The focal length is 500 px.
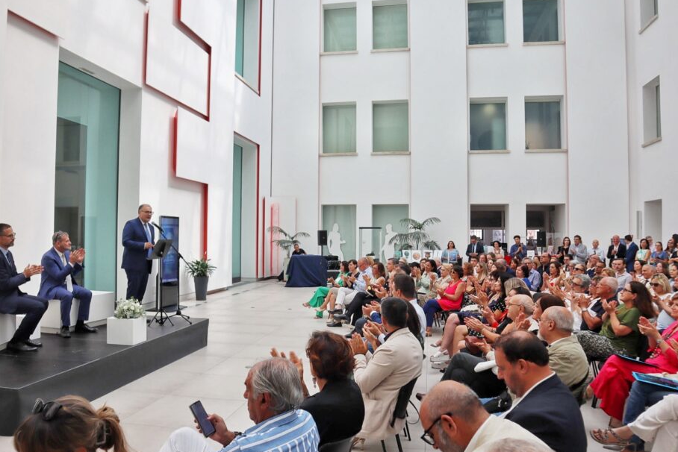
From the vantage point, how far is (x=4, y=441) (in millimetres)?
3568

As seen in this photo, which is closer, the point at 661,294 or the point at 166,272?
the point at 661,294

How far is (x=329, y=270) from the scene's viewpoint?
15.2 metres

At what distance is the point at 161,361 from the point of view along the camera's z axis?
18.8 feet

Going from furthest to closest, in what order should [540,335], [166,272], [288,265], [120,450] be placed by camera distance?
[288,265] → [166,272] → [540,335] → [120,450]

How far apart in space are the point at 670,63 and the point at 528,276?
7693mm

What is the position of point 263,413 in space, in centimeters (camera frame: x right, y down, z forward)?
(-31, 77, 202)

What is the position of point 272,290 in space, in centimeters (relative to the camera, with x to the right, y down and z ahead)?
(-191, 186, 1426)

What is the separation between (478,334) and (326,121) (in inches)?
549

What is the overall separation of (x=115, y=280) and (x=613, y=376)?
26.5 ft

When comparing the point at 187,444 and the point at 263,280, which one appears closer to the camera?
the point at 187,444

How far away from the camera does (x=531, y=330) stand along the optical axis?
439cm

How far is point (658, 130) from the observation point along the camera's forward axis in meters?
14.9

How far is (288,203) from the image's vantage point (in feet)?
58.0

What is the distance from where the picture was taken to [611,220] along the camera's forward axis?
52.5ft

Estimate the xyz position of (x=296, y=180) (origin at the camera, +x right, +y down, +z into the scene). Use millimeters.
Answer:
(-1550, -1651, 17774)

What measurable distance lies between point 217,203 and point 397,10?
33.4 ft

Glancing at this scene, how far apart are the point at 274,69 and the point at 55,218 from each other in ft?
39.6

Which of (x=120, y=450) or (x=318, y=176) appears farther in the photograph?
(x=318, y=176)

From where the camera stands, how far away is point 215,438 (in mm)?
2130

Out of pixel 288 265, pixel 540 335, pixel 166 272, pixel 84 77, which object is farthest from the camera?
pixel 288 265

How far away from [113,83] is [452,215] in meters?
11.4

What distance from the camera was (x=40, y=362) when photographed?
439 cm
